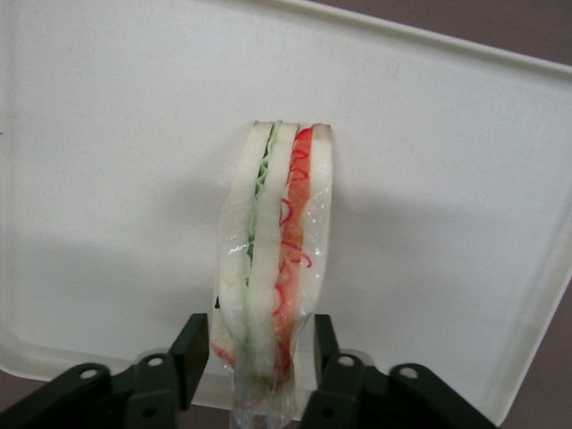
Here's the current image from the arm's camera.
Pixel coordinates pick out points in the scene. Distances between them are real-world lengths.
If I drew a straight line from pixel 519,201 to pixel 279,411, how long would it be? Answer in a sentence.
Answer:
I'd say 19.2 cm.
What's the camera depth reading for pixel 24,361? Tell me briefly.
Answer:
About 24.5 cm.
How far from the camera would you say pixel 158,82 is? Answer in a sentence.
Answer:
It's 20.0 cm away.
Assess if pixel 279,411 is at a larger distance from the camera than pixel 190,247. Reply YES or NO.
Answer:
NO
